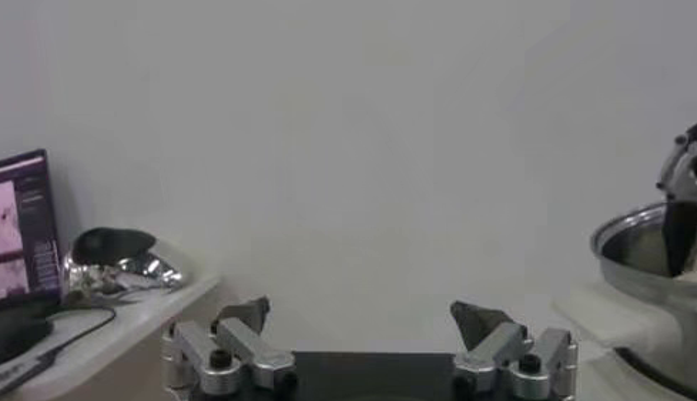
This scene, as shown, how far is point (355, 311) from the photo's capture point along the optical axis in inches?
27.14

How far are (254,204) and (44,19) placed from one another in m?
0.421

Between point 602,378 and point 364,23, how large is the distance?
19.57 inches

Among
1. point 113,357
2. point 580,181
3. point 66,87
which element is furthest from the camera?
point 66,87

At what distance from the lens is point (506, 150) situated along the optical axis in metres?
0.634

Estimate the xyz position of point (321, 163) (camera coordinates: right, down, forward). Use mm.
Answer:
(-39, -52, 664)

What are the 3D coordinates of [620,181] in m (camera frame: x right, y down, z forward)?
(0.362, -0.025, 0.623)

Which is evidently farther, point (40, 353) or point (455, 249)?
point (455, 249)

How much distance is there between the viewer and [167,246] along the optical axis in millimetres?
700

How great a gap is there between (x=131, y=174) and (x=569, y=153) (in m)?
0.626

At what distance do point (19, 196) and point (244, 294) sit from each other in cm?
37.7

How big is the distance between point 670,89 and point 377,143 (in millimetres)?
385

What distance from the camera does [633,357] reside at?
316 millimetres

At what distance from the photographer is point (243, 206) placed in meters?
0.685

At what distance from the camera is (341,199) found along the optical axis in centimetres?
66.8

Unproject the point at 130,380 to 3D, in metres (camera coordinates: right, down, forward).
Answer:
(-0.347, 0.285, 0.741)

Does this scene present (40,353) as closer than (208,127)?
Yes

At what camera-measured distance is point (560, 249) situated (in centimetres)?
64.4

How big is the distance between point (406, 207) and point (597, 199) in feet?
0.837

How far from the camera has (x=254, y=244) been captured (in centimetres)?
69.1

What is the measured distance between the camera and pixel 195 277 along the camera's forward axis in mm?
693

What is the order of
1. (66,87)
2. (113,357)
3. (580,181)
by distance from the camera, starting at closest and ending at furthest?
1. (113,357)
2. (580,181)
3. (66,87)

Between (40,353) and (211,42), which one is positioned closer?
(40,353)
